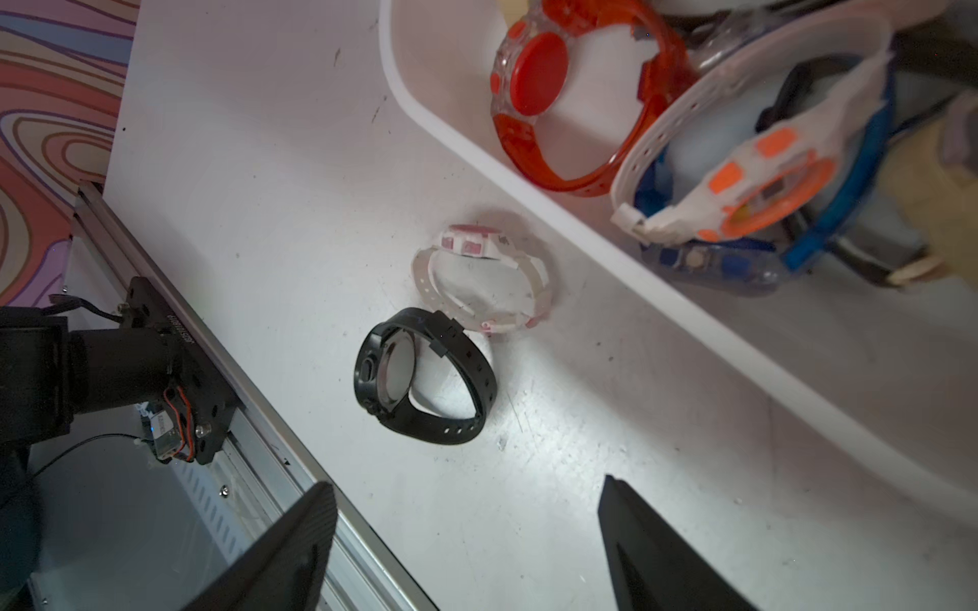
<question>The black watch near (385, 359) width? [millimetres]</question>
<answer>68</answer>
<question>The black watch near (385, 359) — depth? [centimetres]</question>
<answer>17.0</answer>
